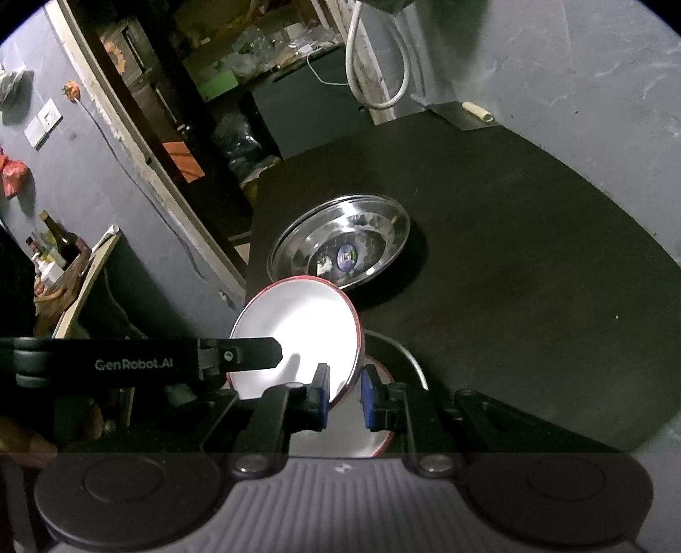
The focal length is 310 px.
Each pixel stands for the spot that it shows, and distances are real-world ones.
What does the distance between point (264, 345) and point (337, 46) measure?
1315 mm

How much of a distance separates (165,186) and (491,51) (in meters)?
0.962

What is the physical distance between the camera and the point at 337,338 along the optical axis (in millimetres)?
165

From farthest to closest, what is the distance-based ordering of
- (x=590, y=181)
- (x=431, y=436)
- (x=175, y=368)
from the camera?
(x=590, y=181) > (x=175, y=368) > (x=431, y=436)

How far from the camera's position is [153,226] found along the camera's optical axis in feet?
2.997

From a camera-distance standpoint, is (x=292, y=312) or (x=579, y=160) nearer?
(x=292, y=312)

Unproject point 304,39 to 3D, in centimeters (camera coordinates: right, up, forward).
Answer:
(-18.4, 114.5, 105.6)

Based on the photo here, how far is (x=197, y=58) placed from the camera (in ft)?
4.635

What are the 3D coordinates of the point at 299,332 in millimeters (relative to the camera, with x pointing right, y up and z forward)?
(-27, -21, 182)

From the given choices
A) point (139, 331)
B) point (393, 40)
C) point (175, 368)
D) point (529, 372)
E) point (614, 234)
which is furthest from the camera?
point (139, 331)

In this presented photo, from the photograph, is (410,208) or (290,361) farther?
(410,208)

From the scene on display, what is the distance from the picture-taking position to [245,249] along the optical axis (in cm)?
189.3

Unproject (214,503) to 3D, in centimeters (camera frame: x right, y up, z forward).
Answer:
(-2.2, -3.5, 4.1)

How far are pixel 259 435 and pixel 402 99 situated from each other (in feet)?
3.056

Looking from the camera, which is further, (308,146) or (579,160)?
(308,146)

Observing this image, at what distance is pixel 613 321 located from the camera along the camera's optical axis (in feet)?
0.651

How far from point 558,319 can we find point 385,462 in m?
0.243

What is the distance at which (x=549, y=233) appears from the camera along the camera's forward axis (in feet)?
0.930

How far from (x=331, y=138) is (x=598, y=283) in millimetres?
1233

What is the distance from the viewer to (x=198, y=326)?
4.168 feet

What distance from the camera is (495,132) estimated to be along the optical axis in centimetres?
45.6

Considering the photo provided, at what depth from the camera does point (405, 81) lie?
0.683m

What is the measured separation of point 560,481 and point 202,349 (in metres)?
0.137
